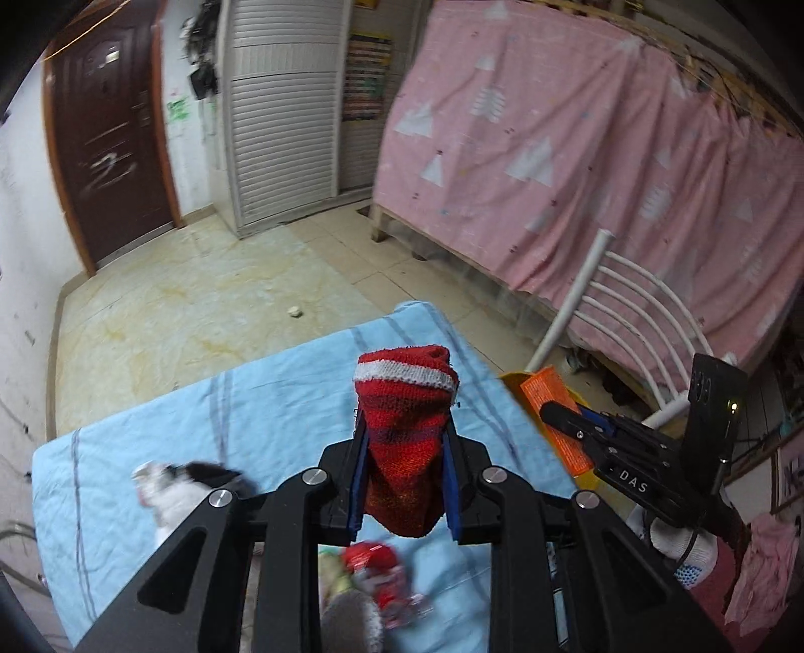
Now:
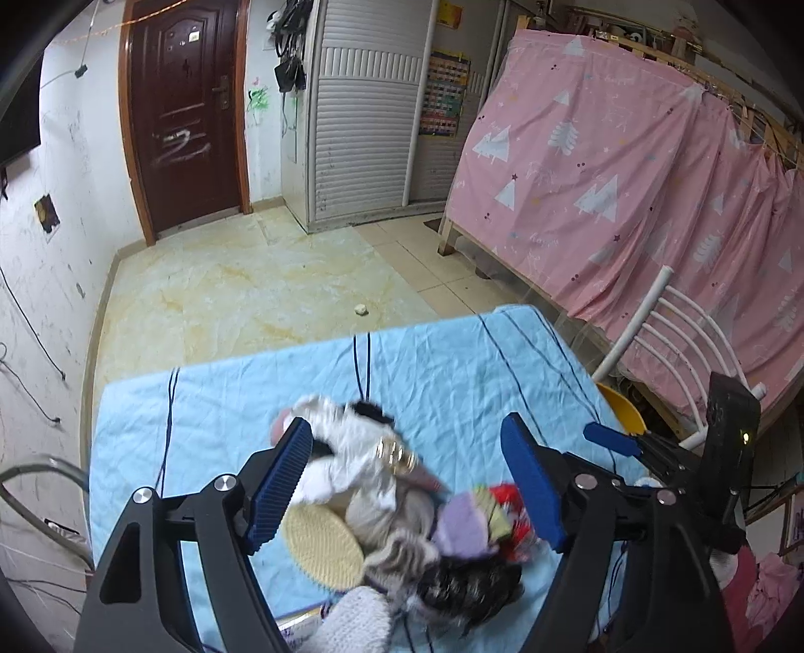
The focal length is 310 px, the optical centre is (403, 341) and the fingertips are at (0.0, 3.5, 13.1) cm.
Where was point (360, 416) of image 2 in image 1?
[190, 480]
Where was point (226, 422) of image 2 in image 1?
[113, 480]
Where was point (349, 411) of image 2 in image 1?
[183, 474]
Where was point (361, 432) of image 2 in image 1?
[180, 502]
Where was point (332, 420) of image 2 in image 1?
[158, 490]
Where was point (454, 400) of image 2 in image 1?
[316, 439]
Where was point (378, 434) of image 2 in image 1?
[197, 503]
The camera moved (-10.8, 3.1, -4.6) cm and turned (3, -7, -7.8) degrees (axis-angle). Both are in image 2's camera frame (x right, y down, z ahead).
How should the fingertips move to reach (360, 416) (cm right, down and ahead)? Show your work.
In image 1: (190, 480)
Lens distortion: too large to triangulate
Depth ≈ 21.9 cm
Right of the camera = (x − centre x) × depth / focal length = (360 − 403) × 21.9 / 310 = -3.0 cm
Down from the camera = (y − centre y) × depth / focal length = (416 − 341) × 21.9 / 310 = 5.3 cm
Offset = (right, down, depth) − fingertips = (-3.0, 5.3, 21.9) − (0.0, 3.5, 13.1) = (-3.0, 1.8, 8.8) cm
Between the fingers? no
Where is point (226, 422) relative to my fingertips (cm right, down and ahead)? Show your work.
In image 1: (113, 480)
Lens distortion: too large to triangulate
Depth ≈ 24.6 cm
Right of the camera ≈ -16.4 cm
Down from the camera ≈ 7.5 cm
Offset = (right, down, depth) − fingertips = (-16.4, 7.5, 24.6) − (0.0, 3.5, 13.1) = (-16.4, 4.0, 11.5) cm
Between the fingers? no
